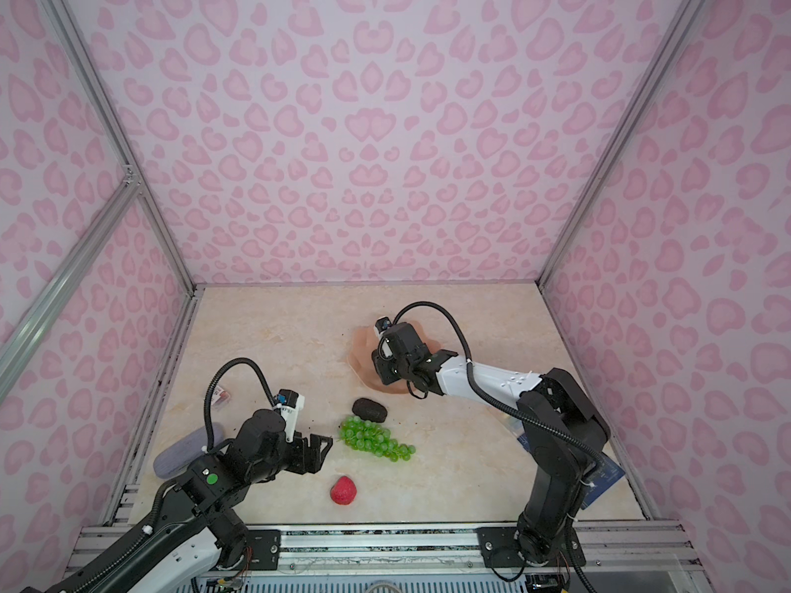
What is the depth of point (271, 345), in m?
1.090
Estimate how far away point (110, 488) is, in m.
0.875
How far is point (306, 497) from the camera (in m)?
0.819
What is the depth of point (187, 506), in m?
0.510
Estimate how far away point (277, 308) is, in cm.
118.5
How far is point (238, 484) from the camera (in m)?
0.550
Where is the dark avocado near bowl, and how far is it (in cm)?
(365, 408), 90.6 cm
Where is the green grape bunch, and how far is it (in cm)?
(366, 435), 85.6 cm
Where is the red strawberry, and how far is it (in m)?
(343, 490), 0.777 m
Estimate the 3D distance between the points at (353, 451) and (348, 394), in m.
0.160
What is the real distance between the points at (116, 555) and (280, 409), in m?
0.293
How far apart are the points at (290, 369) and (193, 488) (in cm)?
50.0
